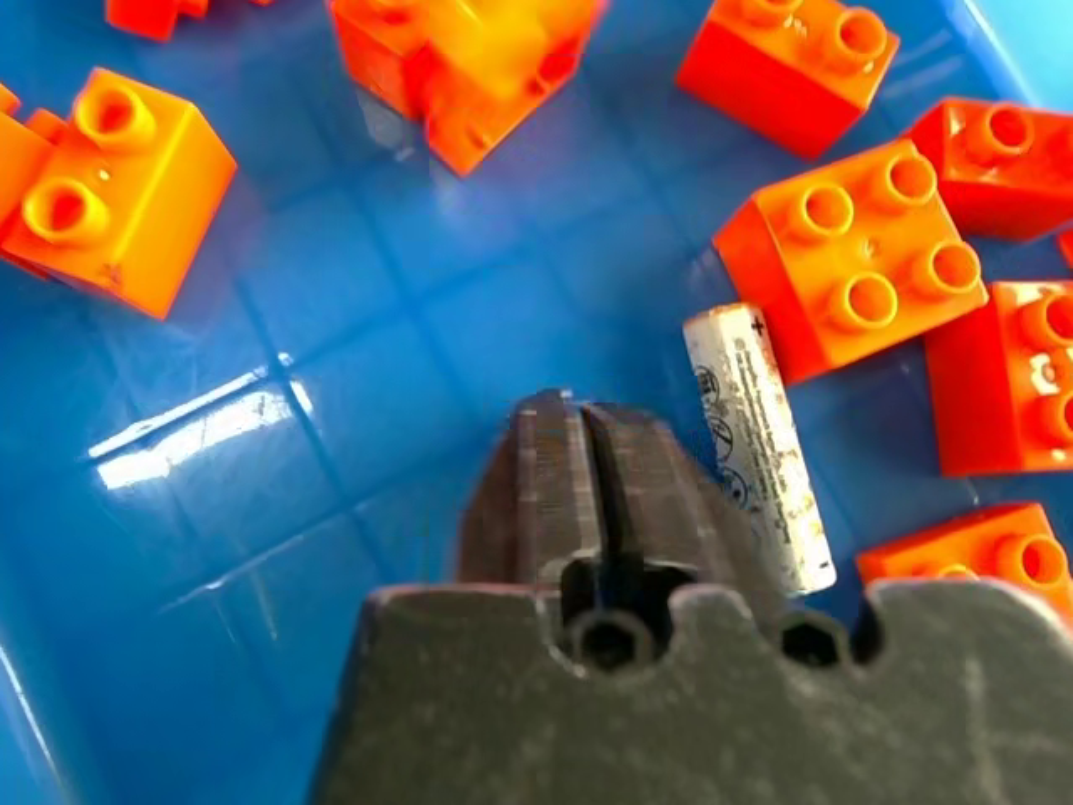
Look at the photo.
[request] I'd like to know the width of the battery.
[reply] 0.014 m
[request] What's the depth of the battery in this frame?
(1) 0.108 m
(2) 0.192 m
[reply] 1
